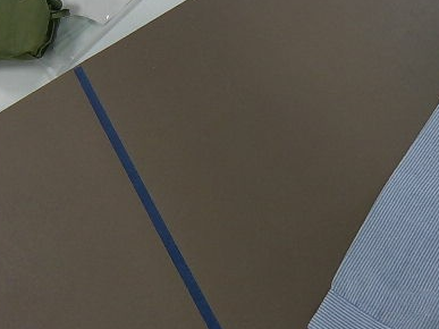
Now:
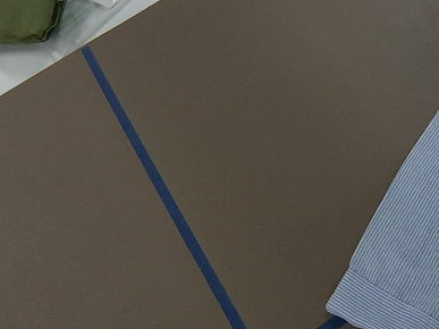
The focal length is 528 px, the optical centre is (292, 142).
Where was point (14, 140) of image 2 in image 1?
[8, 159]
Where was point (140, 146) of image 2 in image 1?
[130, 167]
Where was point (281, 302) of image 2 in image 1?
[265, 321]
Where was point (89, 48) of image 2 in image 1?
[82, 66]
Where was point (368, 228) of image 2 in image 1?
[349, 250]
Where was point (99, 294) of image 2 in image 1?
[90, 312]
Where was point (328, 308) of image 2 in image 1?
[310, 327]
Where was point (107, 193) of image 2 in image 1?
[98, 213]
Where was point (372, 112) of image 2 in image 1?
[356, 135]
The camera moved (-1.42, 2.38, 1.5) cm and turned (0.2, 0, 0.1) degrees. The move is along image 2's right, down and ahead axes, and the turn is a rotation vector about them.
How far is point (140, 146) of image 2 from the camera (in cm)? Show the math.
Match in image 1: (130, 167)
Lens distortion: small
Without the rotation = (130, 167) rotated by (-0.2, 0, -0.1) degrees = (130, 169)
Parallax in y = 169 − 146 = 23 px
Pixels from centre = 169 − 142 = 27 px
Depth = (focal length × move down − pixels from centre × move ahead) ÷ parallax = (528 × 2.38 − 27 × 1.5) ÷ 23 = (1256.64 − 40.5) ÷ 23 = 1216.14 ÷ 23 = 52.9 cm
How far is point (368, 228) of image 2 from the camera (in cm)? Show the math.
Match in image 1: (349, 250)
Lens distortion: small
Without the rotation = (349, 250) rotated by (-0.2, 0, -0.1) degrees = (349, 252)
Parallax in y = 252 − 228 = 24 px
Pixels from centre = 252 − 142 = 110 px
Depth = (focal length × move down − pixels from centre × move ahead) ÷ parallax = (528 × 2.38 − 110 × 1.5) ÷ 24 = (1256.64 − 165) ÷ 24 = 1091.64 ÷ 24 = 45.5 cm
